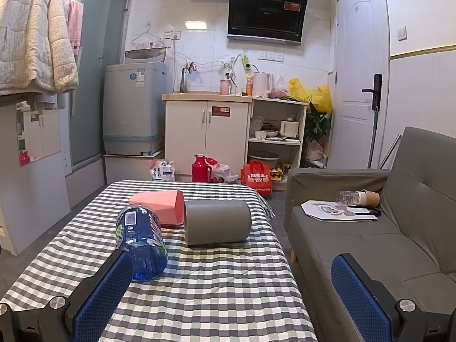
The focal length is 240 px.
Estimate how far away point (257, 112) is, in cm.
212.5
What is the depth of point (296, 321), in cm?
22.9
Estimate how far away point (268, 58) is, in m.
2.124
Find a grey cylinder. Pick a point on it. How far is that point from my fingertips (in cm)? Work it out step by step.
Where the fingertips would meet: pixel (235, 249), depth ~ 12.9 cm
Grey cylinder: pixel (210, 221), depth ~ 35.2 cm
Forward = object depth - fingertip depth = 35.2 - 12.9 = 22.3 cm
Right of the fingertips ~ -3.5 cm
Down from the fingertips ~ 2.0 cm
Total distance = sqrt(forward**2 + right**2 + down**2) = sqrt(22.3**2 + (-3.5)**2 + 2.0**2) = 22.7 cm
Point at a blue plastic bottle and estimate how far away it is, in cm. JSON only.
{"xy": [137, 224], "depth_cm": 29.5}
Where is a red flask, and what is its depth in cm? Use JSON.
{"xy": [200, 170], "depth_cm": 167.7}
